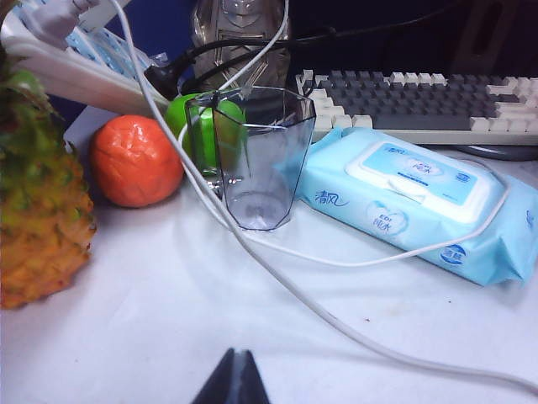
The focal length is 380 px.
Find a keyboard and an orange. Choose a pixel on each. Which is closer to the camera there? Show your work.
Keyboard: at (420, 97), depth ≈ 48.6 cm
Orange: at (136, 160), depth ≈ 30.5 cm
Comparison: 30.5 < 48.6
Closer to the camera: orange
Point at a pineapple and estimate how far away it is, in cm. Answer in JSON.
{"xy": [38, 184], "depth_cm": 21.2}
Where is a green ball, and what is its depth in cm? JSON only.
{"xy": [197, 125], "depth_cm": 32.9}
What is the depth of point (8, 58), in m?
0.212
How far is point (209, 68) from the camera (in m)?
0.453
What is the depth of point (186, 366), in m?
0.230
